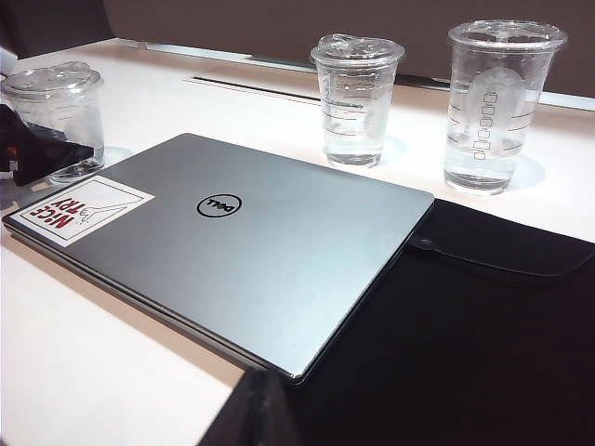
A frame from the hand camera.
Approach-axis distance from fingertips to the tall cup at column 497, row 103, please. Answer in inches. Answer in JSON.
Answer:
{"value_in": 12.0}
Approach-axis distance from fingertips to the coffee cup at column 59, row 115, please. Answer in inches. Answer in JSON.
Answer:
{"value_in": 13.8}
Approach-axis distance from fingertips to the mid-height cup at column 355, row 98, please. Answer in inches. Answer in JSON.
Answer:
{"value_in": 14.3}
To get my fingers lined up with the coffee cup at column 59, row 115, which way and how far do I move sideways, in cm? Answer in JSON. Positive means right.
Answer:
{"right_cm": -24.3}
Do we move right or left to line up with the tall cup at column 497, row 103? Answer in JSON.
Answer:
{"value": "right"}
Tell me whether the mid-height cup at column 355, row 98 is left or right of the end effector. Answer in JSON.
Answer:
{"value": "right"}
